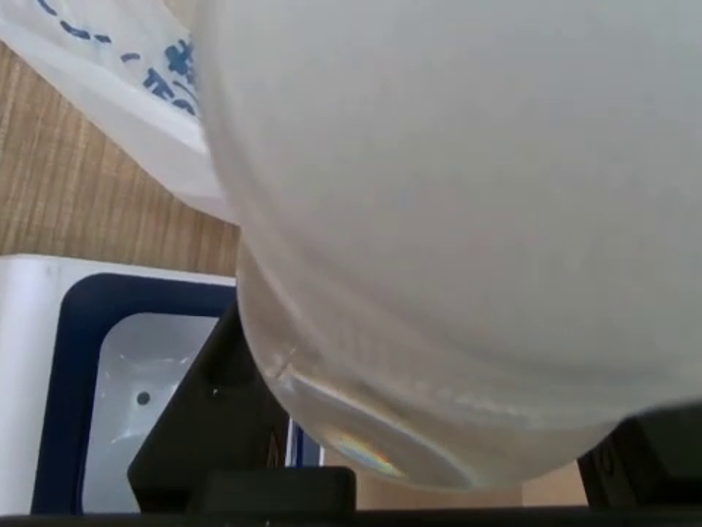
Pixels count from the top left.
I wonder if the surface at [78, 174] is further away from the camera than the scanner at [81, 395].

yes

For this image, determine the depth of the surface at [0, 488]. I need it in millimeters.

About 119 millimeters.

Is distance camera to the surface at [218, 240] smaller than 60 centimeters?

yes

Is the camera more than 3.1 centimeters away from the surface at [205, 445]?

yes

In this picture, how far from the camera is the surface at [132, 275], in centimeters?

Roughly 14.3 centimeters from the viewpoint.

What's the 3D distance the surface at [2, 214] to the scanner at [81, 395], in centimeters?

About 9.0 centimeters apart.

